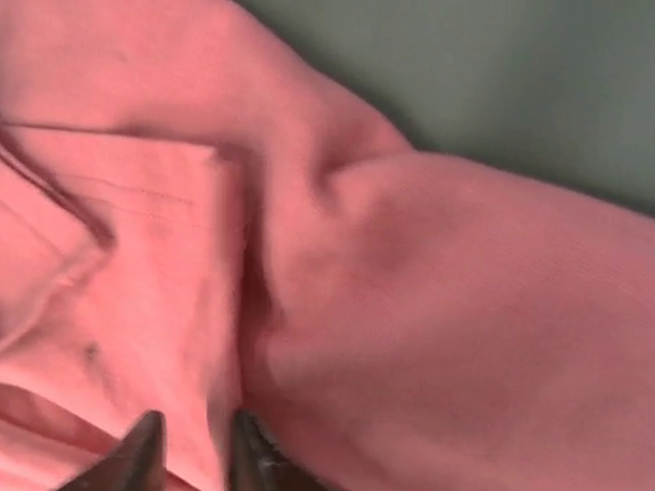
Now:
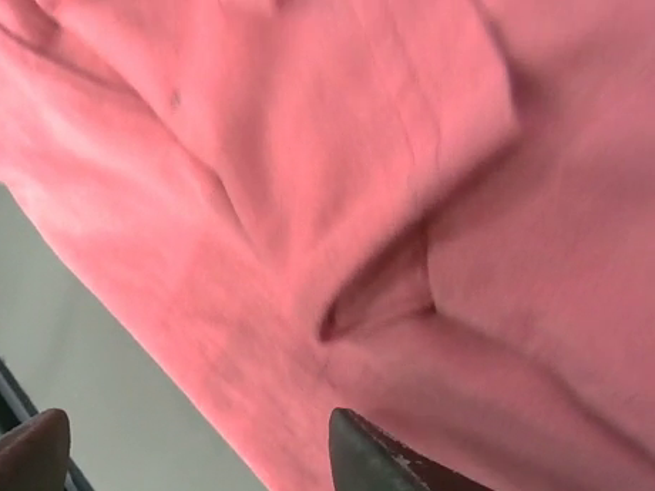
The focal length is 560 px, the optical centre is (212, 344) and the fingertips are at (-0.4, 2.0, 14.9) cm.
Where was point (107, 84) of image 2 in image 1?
[16, 424]
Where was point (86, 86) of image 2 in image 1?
[0, 425]
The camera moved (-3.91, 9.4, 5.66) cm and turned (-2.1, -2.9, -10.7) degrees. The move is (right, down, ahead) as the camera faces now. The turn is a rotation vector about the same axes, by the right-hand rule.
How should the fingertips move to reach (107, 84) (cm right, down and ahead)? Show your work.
Match in image 1: (16, 424)
Lens distortion: small
Corrected for the turn = (16, 424) rotated by (2.1, 2.9, 10.7) degrees = (38, 368)
Disparity in y = 368 - 84 = 284 px
Pixels from centre = 368 - 344 = 24 px
Depth = (focal length × move down - pixels from centre × move ahead) / disparity = (560 × 9.4 - 24 × 5.66) / 284 = (5264 - 135.84) / 284 = 5128.16 / 284 = 18.1 cm
Right of the camera = (x - centre x) × depth / focal length = (107 - 212) × 18.1 / 560 = -3.4 cm
Down from the camera = (y - centre y) × depth / focal length = (84 - 344) × 18.1 / 560 = -8.4 cm
From the fingertips = (right, down, depth) - fingertips = (-3.4, -8.4, 18.1) - (-0.4, 2.0, 14.9) = (-3.0, -10.4, 3.2) cm
If I closed now, would that point be between the fingertips? no
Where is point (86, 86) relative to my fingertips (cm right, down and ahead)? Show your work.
Match in image 1: (0, 425)
Lens distortion: small
Corrected for the turn = (0, 425) rotated by (2.1, 2.9, 10.7) degrees = (23, 366)
Disparity in y = 366 - 86 = 280 px
Pixels from centre = 366 - 344 = 22 px
Depth = (focal length × move down - pixels from centre × move ahead) / disparity = (560 × 9.4 - 22 × 5.66) / 280 = (5264 - 124.52) / 280 = 5139.48 / 280 = 18.4 cm
Right of the camera = (x - centre x) × depth / focal length = (86 - 212) × 18.4 / 560 = -4.1 cm
Down from the camera = (y - centre y) × depth / focal length = (86 - 344) × 18.4 / 560 = -8.5 cm
From the fingertips = (right, down, depth) - fingertips = (-4.1, -8.5, 18.4) - (-0.4, 2.0, 14.9) = (-3.7, -10.5, 3.5) cm
If I closed now, would that point be between the fingertips? no
